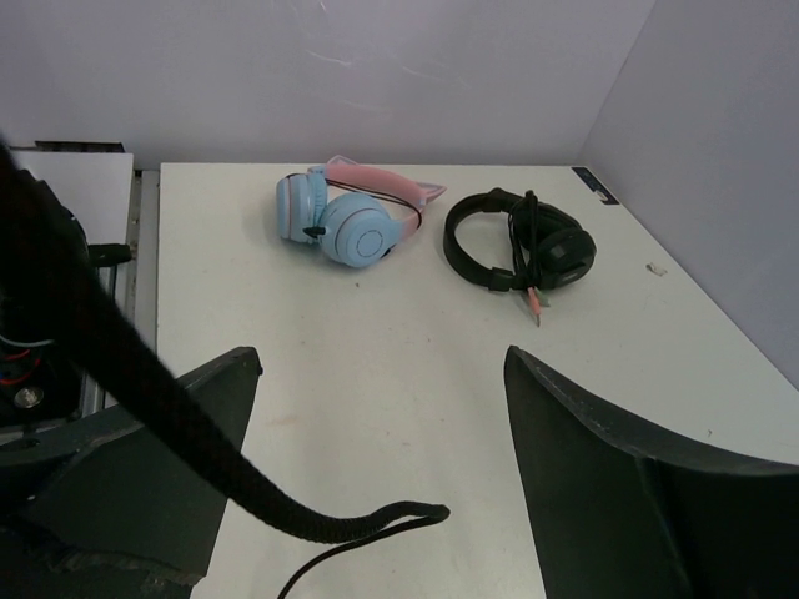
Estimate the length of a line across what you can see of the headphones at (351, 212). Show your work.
Actual size ≈ 16.5 cm
Edge pixels: (276, 190), (415, 231)
Size in pixels = sqrt((415 - 276)^2 + (231 - 190)^2) = 145 px
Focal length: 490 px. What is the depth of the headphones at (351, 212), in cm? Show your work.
Distance = focal length * actual size / size in pixels = 490 * 16.5 / 145 = 55.8 cm
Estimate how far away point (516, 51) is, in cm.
70.5
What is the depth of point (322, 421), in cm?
43.2
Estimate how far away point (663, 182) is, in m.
0.732
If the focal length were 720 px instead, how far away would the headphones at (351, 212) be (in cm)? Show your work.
Distance = focal length * actual size / size in pixels = 720 * 16.5 / 145 = 81.9 cm
